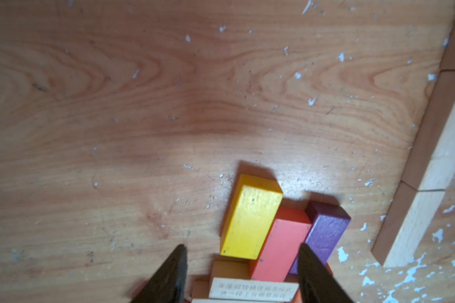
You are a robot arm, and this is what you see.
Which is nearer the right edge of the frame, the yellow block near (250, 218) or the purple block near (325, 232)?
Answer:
The purple block.
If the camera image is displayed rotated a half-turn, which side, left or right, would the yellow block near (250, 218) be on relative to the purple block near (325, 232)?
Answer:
Right.
